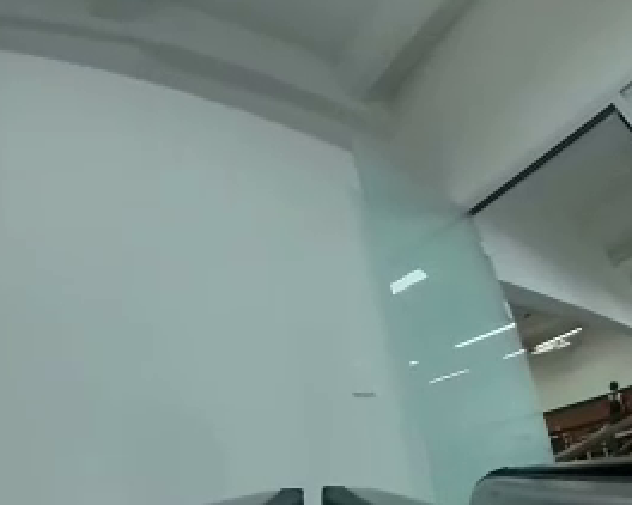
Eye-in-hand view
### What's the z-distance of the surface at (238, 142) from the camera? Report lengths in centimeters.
That's 129.8 centimeters.

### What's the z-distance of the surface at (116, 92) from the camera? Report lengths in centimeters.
Around 111.5 centimeters.

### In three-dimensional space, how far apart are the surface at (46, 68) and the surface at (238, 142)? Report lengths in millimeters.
Best guess: 712 millimeters.

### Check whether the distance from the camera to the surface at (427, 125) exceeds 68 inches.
Yes.

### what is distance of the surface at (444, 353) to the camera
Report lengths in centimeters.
I'd estimate 121.7 centimeters.

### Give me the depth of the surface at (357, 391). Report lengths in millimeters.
The camera is 994 millimeters from the surface at (357, 391).

